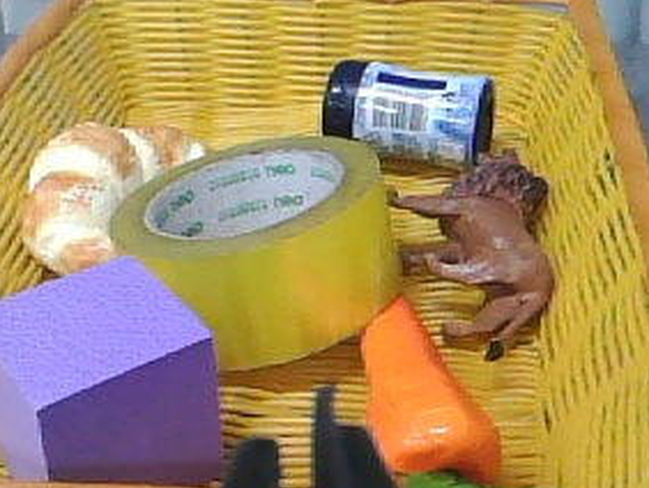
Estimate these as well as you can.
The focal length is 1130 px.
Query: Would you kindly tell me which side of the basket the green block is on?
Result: The block is purple, not green; it's on the left.
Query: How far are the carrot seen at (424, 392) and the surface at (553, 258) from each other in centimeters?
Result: 13.9 cm
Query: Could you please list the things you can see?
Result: Basket, tape roll, croissant, block, carrot, animal figure, container, gripper tips
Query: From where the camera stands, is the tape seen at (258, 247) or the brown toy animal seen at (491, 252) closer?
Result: the tape
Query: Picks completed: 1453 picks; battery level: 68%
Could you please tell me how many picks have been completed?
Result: 1453 picks
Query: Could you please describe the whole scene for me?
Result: A yellow woven basket holds a mix of objects, with a large roll of yellow tape in the middle. Around it are a croissant, a purple block, an orange carrot, a brown animal figure and a dark-capped container lying on its side. The dark tips of a gripper show at the bottom edge.
